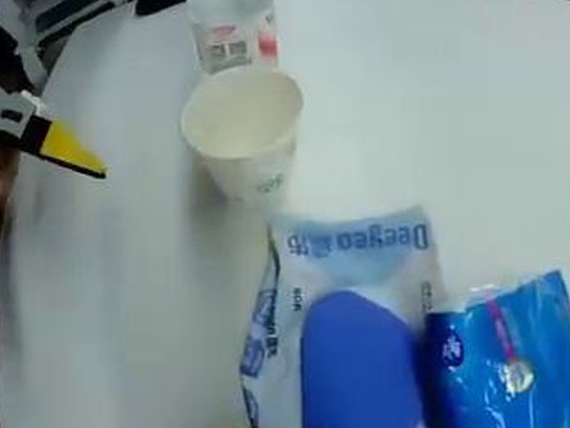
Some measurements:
Input: how far behind the white paper cup at (244, 131), depth-wise, is the white round counter at (480, 84)? Tell me briefly.
Output: Looks like 124 millimeters.
Input: Quick one: depth of the glossy blue plastic pouch at (508, 377)? Tell me briefly.
Output: 140 millimeters or so.
Input: distance from camera to the surface at (102, 39)? Tell me briefly.
Output: Estimated at 410 millimeters.
Input: What's the distance to the surface at (111, 348) from the camera position? Tell me briefly.
Output: About 220 millimeters.
Input: Say the depth of the surface at (519, 408). Tell me briefly.
Output: About 131 millimeters from the camera.
